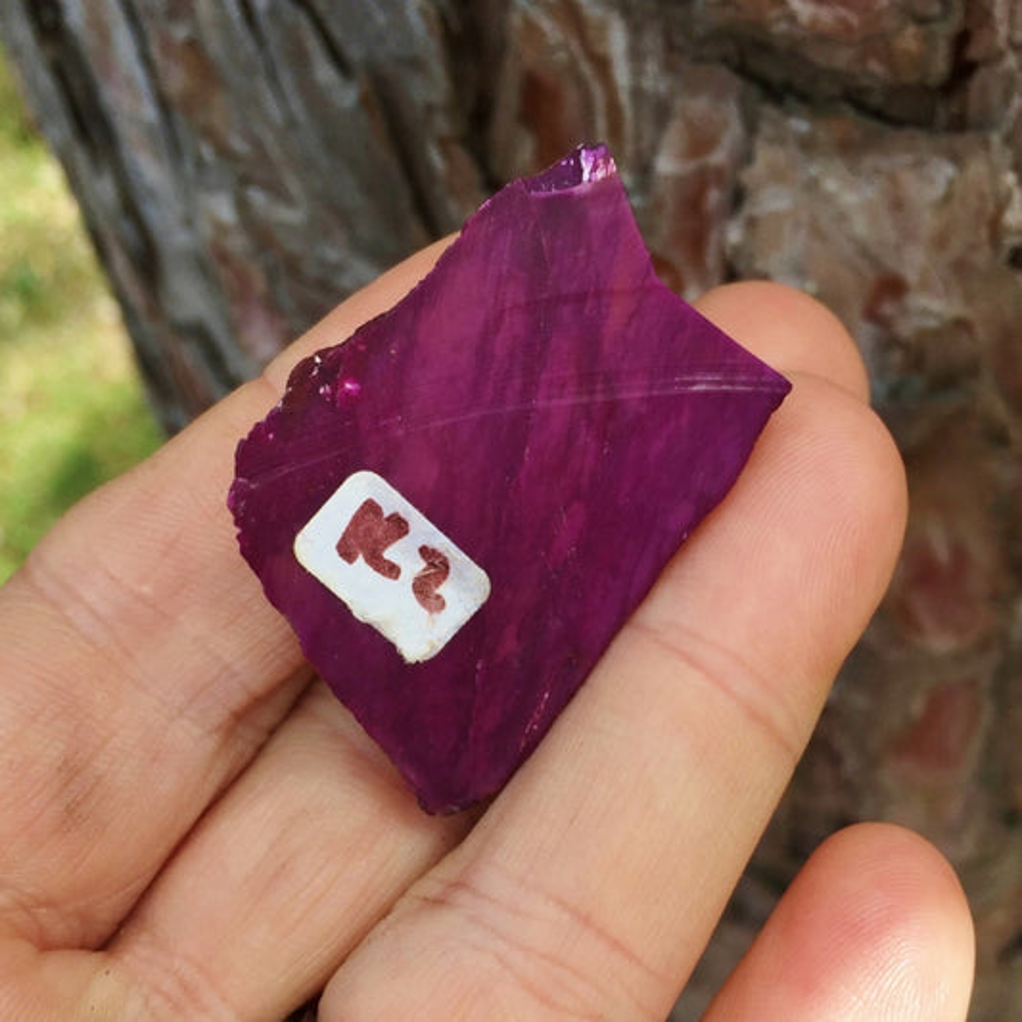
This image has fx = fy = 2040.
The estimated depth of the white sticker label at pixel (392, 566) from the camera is 151 mm.
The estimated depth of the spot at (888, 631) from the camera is 176 mm.
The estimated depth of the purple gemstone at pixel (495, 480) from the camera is 152 mm.
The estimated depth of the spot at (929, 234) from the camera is 159 mm.
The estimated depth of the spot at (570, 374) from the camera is 152 mm.
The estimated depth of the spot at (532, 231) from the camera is 153 mm.
